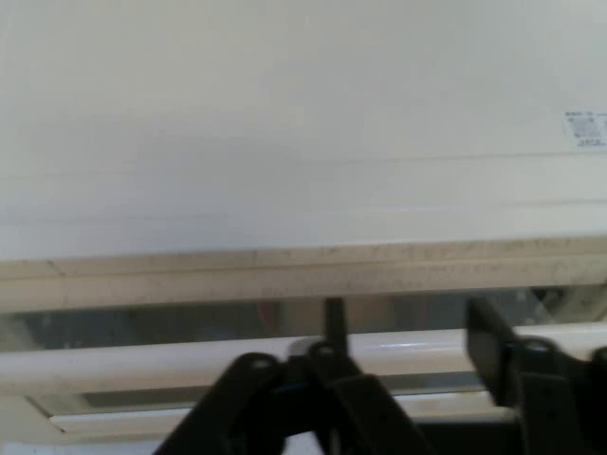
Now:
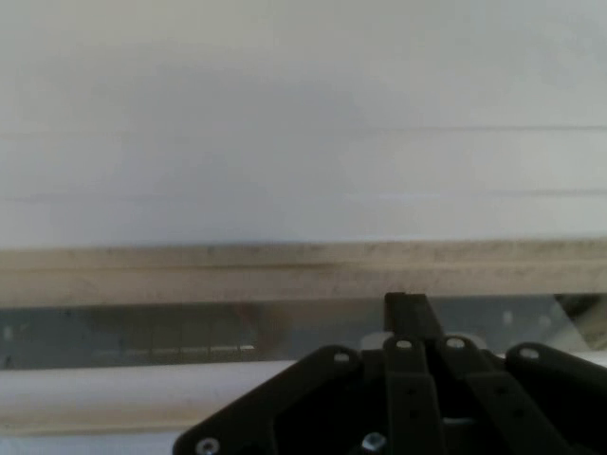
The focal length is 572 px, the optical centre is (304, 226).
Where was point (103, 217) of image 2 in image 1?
[172, 230]
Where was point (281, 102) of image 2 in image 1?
[302, 141]
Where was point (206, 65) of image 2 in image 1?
[242, 114]
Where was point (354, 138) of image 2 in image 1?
[359, 166]
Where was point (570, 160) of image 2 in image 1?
[529, 179]
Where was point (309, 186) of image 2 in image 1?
[326, 203]
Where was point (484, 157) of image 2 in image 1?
[461, 178]
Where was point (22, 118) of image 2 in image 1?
[104, 159]
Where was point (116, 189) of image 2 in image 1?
[179, 209]
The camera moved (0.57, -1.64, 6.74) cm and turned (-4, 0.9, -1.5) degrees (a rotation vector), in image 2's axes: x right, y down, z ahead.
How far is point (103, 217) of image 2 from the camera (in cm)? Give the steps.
Same point in image 1: (172, 230)
Lens distortion: small
Without the rotation = (172, 230) rotated by (4, -0.9, 1.5) degrees = (163, 186)
Disparity in x = 163 - 103 = 60 px
Pixels from centre = 163 - 304 = -141 px
Depth = (focal length * move right - pixels from centre * move ahead) / disparity = (572 * 0.57 - (-141) * 6.74) / 60 = (326.04 - (-950.34)) / 60 = 1276.38 / 60 = 21.3 cm
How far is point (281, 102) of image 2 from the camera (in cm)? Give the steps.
Same point in image 1: (302, 141)
Lens distortion: small
Without the rotation = (302, 141) rotated by (4, -0.9, 1.5) degrees = (296, 100)
Disparity in x = 296 - 281 = 15 px
Pixels from centre = 296 - 304 = -8 px
Depth = (focal length * move right - pixels from centre * move ahead) / disparity = (572 * 0.57 - (-8) * 6.74) / 15 = (326.04 - (-53.92)) / 15 = 379.96 / 15 = 25.3 cm
